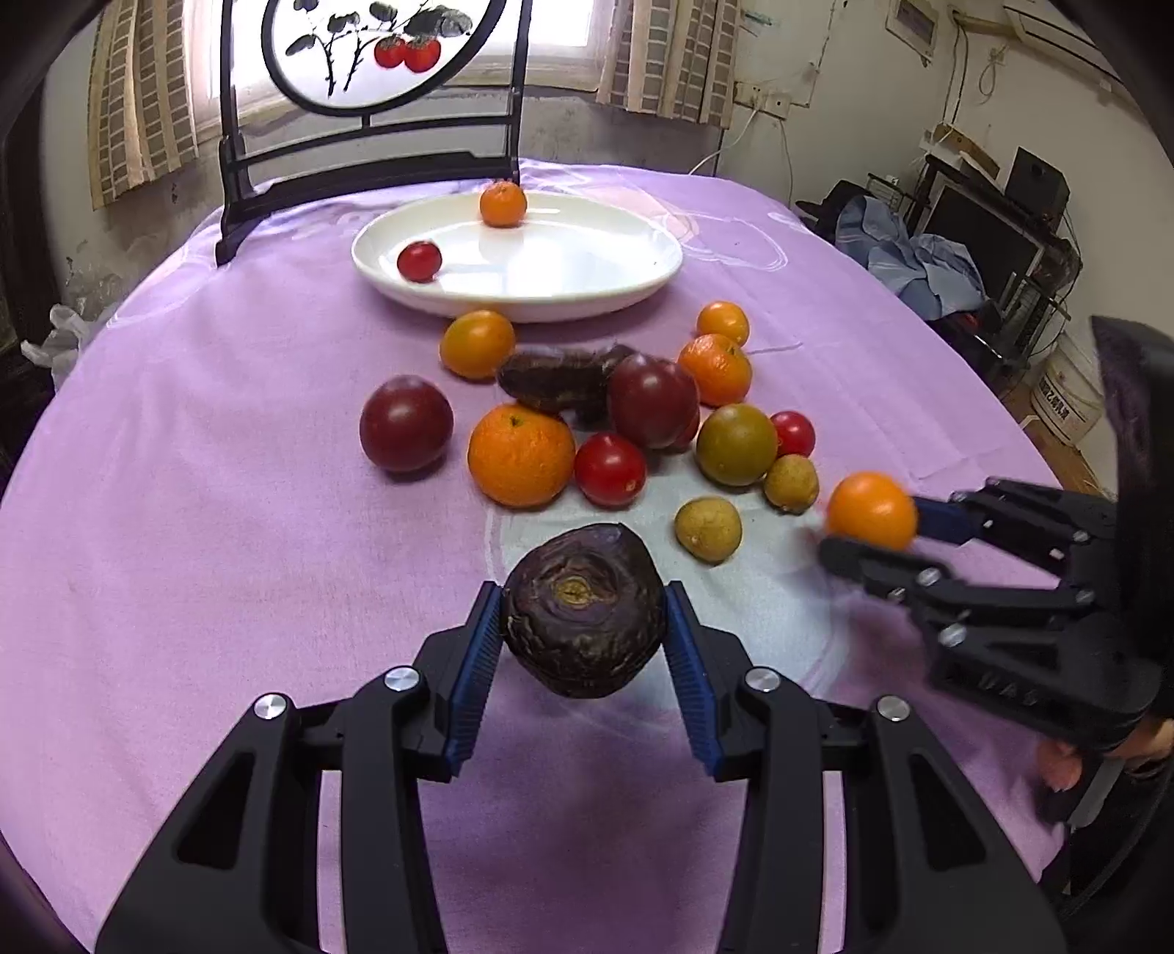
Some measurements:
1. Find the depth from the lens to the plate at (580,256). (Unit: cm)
34.4 centimeters or so.
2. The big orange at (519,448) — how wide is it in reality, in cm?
Looks like 4.2 centimeters.
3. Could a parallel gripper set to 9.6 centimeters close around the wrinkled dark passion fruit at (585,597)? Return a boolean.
True
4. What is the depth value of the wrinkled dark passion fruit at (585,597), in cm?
Close to 10.7 centimeters.
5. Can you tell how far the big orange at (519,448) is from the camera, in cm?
Close to 17.0 centimeters.
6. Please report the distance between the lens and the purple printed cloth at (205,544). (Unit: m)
I'd estimate 0.149 meters.
